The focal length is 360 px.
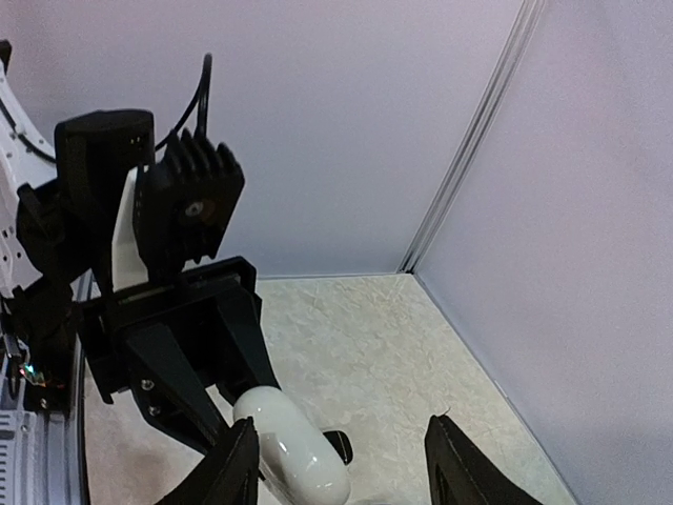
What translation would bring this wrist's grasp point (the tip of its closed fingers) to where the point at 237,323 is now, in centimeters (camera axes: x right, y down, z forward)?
(-4.7, -2.0, 6.3)

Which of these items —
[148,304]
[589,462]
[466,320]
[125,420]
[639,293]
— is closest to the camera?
[148,304]

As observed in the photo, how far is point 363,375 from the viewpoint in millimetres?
575

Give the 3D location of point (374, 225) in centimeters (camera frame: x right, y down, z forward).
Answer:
(8.2, -5.6, 79.5)

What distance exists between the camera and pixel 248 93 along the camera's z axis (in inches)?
19.95

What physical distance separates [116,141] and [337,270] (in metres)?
0.69

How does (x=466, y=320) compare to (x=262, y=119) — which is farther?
(x=466, y=320)

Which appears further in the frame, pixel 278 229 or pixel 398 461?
pixel 278 229

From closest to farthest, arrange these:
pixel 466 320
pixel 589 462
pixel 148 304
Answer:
pixel 148 304, pixel 589 462, pixel 466 320

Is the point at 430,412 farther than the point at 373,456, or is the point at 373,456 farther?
the point at 430,412

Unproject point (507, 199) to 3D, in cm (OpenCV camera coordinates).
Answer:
(34.0, -10.3, 66.1)

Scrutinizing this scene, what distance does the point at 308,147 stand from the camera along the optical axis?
610 mm

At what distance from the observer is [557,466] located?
506 mm

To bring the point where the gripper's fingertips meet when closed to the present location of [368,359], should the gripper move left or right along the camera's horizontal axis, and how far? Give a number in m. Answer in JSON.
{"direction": "right", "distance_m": 0.052}

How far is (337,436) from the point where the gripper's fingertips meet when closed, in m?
0.41

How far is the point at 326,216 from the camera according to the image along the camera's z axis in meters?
0.72

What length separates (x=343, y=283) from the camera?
0.76 meters

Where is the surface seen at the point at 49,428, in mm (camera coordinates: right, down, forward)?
(-364, 224, 312)

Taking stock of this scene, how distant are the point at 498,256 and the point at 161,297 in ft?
2.19

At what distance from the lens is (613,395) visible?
1.443 ft

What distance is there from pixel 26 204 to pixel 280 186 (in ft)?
1.54

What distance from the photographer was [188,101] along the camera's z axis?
475 mm

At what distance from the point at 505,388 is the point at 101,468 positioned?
0.71 metres

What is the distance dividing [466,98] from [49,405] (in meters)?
0.89

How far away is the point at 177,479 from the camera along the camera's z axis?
1.119 feet

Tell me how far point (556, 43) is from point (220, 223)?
2.377 feet

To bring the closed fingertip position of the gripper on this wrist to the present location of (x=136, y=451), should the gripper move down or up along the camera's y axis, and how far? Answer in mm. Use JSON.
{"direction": "down", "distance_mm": 195}
